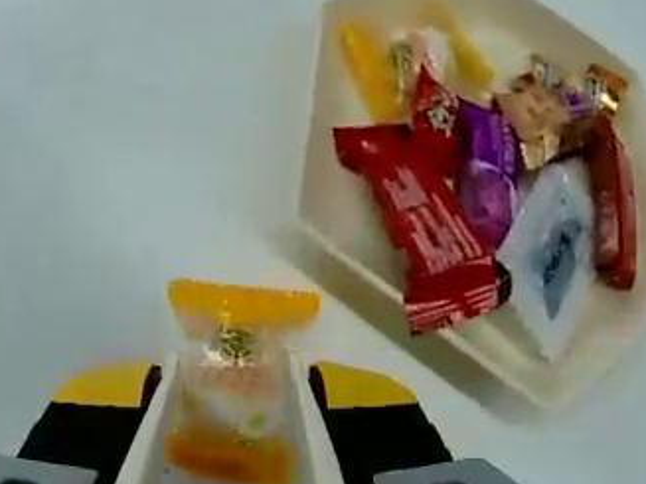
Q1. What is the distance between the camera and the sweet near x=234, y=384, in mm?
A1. 124 mm

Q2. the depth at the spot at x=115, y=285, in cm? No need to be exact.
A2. 15 cm

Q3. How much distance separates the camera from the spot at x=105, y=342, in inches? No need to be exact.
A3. 6 in

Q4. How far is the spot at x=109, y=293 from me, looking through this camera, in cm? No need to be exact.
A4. 15 cm

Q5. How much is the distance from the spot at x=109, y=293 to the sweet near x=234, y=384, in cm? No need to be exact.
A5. 7 cm

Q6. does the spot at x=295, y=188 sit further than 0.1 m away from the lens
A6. yes

